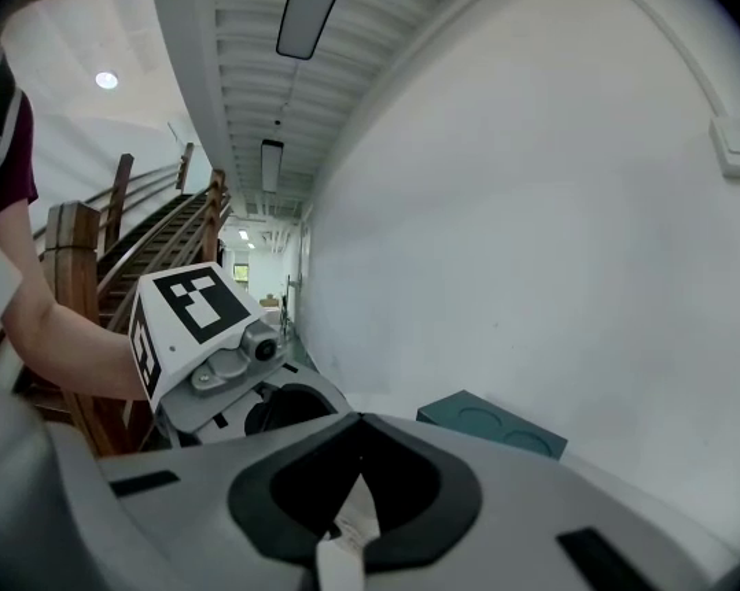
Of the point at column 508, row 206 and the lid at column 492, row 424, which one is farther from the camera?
point at column 508, row 206
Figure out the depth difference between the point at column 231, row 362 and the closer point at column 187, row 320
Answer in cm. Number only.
2.2
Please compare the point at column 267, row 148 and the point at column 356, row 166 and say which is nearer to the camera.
point at column 356, row 166
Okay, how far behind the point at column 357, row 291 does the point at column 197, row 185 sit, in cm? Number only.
188.4
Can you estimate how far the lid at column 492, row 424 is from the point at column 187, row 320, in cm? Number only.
43.4
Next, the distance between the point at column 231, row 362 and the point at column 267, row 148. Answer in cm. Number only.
215.6
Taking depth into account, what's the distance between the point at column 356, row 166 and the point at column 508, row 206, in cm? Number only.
118.0
